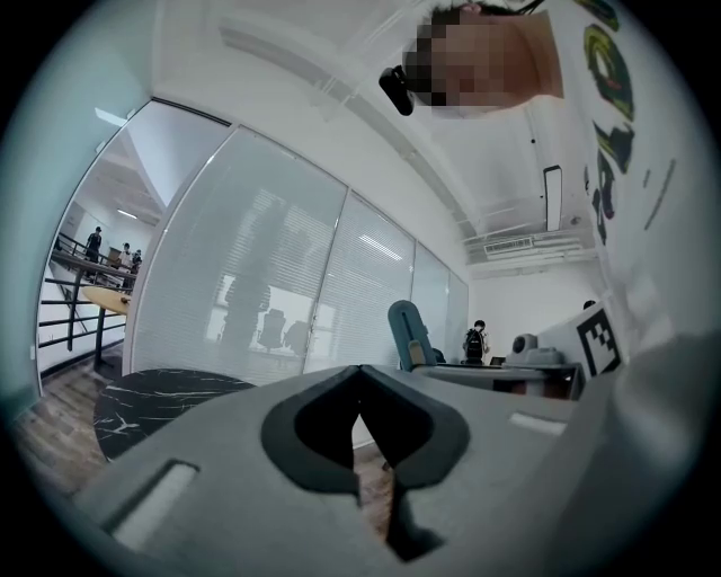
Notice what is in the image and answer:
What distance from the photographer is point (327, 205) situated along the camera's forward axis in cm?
137.4

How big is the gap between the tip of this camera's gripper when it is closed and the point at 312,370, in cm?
124.8

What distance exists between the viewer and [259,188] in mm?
1023

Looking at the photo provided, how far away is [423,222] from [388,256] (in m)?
1.063

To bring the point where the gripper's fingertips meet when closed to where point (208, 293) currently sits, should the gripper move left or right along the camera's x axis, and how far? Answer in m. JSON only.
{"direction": "left", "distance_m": 0.895}

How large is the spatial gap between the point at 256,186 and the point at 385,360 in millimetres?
1886

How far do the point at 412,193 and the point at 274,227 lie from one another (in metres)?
2.074

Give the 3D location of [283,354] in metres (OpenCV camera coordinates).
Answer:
(-0.515, 0.475, 1.050)

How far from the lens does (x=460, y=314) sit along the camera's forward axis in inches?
115.58

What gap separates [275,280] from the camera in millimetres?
1072

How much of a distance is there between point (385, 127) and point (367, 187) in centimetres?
113.3

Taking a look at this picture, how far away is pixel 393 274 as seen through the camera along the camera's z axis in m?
1.809

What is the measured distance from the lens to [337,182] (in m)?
1.457

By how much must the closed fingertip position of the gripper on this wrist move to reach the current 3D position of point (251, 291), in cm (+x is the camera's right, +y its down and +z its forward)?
(-68.9, -1.2, 86.2)

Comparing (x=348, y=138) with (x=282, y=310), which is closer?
(x=282, y=310)

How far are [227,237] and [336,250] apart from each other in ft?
2.665

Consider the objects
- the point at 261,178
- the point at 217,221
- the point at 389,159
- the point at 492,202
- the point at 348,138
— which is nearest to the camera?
the point at 217,221

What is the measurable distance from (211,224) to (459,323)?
3.648 m

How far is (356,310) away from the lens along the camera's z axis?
4.778ft

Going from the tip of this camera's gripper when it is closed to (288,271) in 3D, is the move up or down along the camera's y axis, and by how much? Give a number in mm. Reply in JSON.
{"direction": "up", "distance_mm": 150}

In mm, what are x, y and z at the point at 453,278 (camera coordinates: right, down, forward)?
(1721, -107, 2854)

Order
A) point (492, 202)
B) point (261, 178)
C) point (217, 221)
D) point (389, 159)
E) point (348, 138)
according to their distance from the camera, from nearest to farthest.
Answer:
point (217, 221) < point (261, 178) < point (348, 138) < point (389, 159) < point (492, 202)

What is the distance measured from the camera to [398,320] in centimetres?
15.1

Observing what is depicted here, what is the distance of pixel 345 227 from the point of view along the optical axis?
1.470m

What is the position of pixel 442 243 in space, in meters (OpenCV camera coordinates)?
(1.427, -0.702, 2.696)

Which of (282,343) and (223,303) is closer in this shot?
(223,303)
